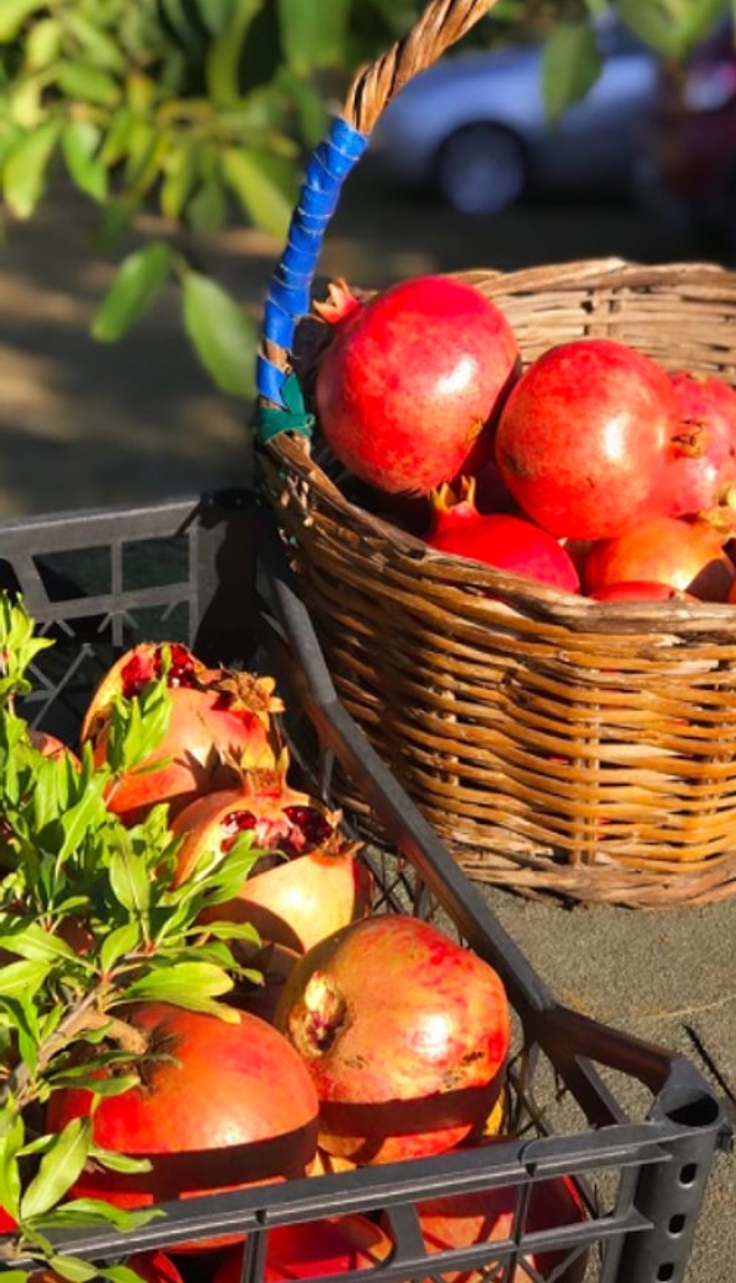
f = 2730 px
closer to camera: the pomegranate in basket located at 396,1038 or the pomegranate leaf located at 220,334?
Looks like the pomegranate in basket.

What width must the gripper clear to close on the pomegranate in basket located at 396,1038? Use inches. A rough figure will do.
That'd be about 3 in.

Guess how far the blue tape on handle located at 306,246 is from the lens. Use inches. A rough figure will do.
Somewhere near 50 in.

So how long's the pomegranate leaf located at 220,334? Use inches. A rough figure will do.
My estimate is 3 in.

